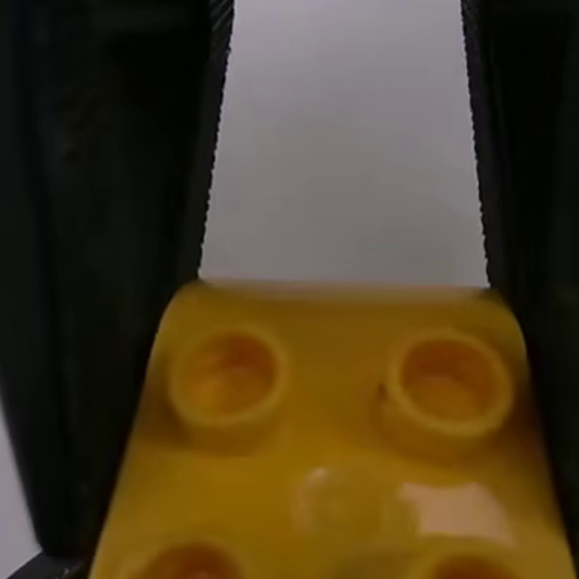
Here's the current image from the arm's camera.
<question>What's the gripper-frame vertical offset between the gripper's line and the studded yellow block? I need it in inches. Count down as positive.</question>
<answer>-1.2</answer>
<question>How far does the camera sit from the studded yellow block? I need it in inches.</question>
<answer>2.2</answer>
